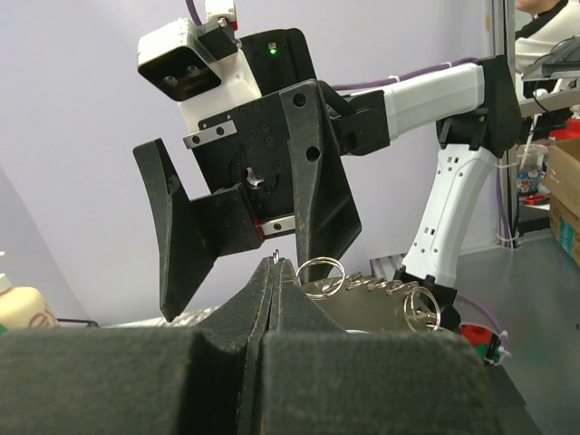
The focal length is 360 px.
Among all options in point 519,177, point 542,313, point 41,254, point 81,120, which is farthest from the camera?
point 519,177

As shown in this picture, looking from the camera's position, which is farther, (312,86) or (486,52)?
(486,52)

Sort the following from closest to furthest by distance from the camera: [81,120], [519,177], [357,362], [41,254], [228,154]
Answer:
[357,362]
[228,154]
[81,120]
[41,254]
[519,177]

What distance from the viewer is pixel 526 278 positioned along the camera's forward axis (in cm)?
65.9

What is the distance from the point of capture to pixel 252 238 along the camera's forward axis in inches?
10.49

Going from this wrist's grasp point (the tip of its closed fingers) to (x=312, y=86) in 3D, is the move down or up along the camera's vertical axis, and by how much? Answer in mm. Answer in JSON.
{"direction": "up", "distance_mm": 96}

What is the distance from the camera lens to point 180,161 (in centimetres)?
76.2

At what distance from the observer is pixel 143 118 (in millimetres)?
726

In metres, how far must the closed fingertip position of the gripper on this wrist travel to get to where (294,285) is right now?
0.039

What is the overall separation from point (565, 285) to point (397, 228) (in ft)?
1.062

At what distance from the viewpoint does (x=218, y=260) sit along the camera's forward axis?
841 millimetres

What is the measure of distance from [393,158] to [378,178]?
5.2 cm

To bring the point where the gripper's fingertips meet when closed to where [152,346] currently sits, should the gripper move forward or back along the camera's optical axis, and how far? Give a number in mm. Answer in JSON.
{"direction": "back", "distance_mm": 116}

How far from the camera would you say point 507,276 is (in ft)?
2.223

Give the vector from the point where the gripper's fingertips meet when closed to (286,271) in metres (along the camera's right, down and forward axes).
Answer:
(0.004, -0.001, -0.024)

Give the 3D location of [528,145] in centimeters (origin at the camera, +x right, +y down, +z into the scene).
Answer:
(63.8, -20.6, 94.8)

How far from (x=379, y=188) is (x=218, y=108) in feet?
1.919

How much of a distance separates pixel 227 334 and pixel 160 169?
0.193 meters

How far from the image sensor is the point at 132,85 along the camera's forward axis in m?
0.701

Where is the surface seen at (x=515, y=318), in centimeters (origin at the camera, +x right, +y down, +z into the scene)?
(36.8, 16.0, 58.0)

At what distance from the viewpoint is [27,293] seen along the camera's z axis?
51.4 centimetres

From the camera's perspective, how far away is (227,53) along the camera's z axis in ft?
0.757

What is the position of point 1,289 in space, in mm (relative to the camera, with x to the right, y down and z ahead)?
(-407, 95, 490)

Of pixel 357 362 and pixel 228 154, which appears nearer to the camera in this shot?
pixel 357 362

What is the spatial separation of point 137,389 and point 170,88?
239 mm

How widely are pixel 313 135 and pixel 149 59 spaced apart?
0.110 metres

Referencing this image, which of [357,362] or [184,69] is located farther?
[184,69]
